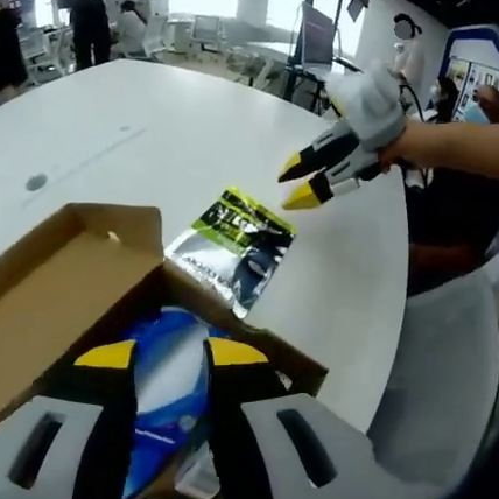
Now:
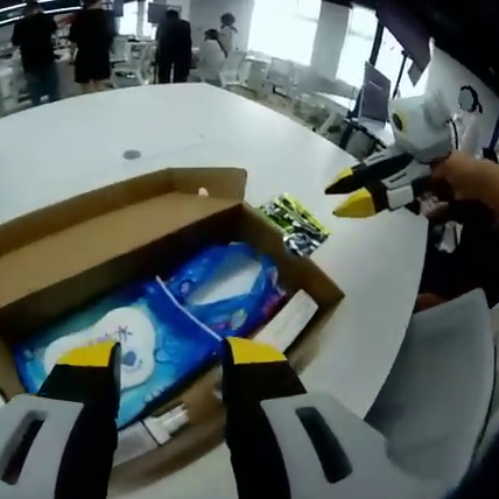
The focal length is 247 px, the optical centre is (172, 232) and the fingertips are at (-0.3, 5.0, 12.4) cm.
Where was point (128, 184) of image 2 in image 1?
[27, 243]
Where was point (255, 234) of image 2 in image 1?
[191, 298]
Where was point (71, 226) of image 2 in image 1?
out of view
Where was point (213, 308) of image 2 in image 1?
[157, 414]
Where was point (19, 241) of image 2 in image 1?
out of view
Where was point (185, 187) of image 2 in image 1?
[94, 226]
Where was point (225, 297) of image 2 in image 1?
[168, 401]
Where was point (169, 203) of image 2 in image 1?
[81, 250]
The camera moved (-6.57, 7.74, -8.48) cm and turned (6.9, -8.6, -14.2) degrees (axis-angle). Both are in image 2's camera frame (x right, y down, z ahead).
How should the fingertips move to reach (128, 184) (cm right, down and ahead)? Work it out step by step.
Same point in image 1: (27, 243)
Lens distortion: too large to triangulate
Depth ≈ 35.4 cm
Right of the camera ≈ -6.4 cm
Down from the camera ≈ -7.0 cm
Offset = (right, down, depth) - fingertips = (-6.4, -7.0, 35.4) - (-0.3, 5.0, 12.4) = (-6.1, -12.0, 23.0) cm
Between the fingers? no
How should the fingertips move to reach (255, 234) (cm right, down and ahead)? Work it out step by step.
Same point in image 1: (191, 298)
Lens distortion: small
Corrected for the turn = (191, 298) rotated by (-6.9, 8.6, 14.2) degrees = (208, 340)
Disparity in y = 340 - 234 = 106 px
Pixels from centre = 340 - 232 = 108 px
Depth = (focal length · move down - pixels from centre · move ahead) / disparity = (247 · 7.74 - 108 · (-8.48)) / 106 = (1911.78 - (-915.84)) / 106 = 2827.62 / 106 = 26.7 cm
Right of the camera ≈ 9.4 cm
Down from the camera ≈ 0.3 cm
Offset = (right, down, depth) - fingertips = (9.4, 0.3, 26.7) - (-0.3, 5.0, 12.4) = (9.7, -4.7, 14.3) cm
Between the fingers? no
